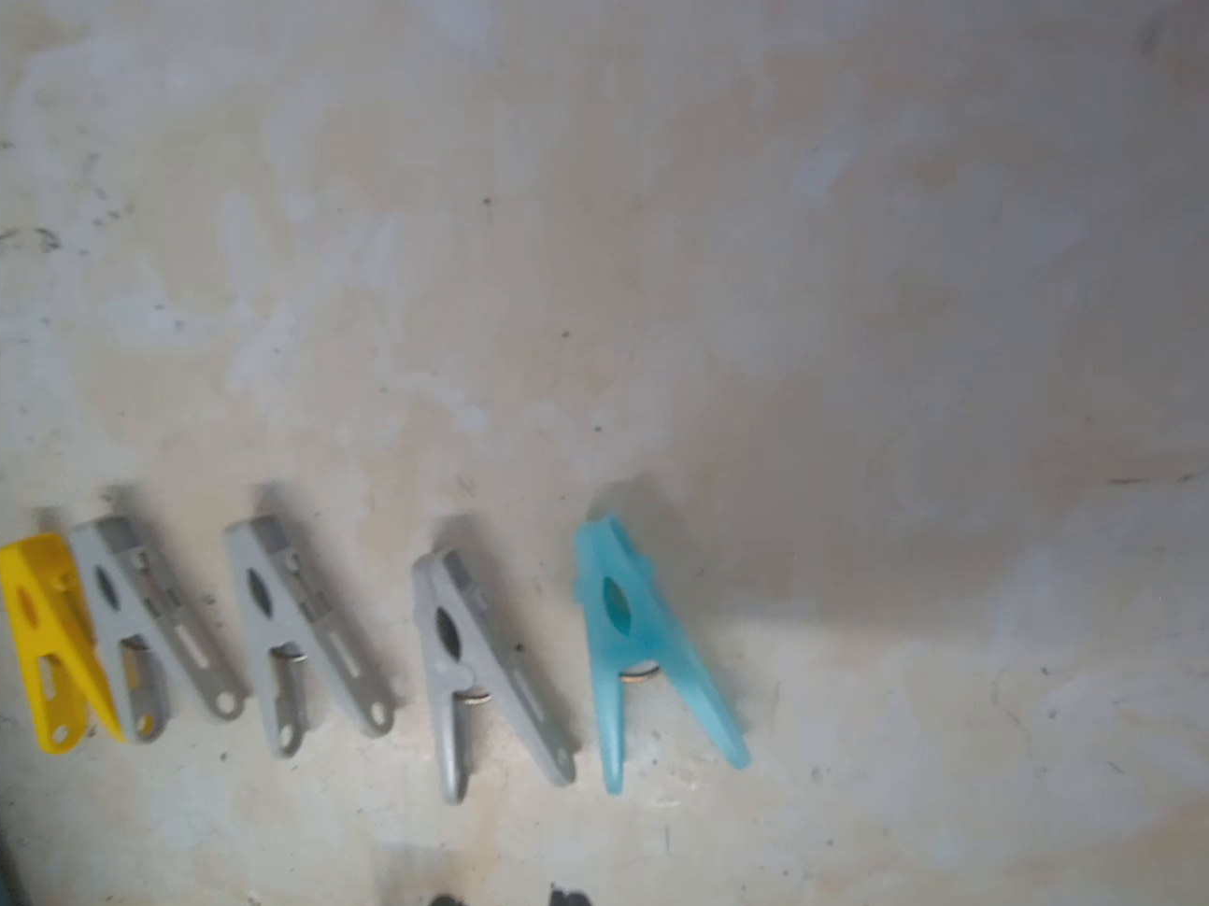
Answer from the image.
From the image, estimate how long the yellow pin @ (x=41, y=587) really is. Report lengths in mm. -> About 53 mm, I think.
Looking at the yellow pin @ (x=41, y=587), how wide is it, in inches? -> I'd estimate 0.8 in.
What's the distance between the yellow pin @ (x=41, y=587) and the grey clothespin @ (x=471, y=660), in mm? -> Just about 110 mm.
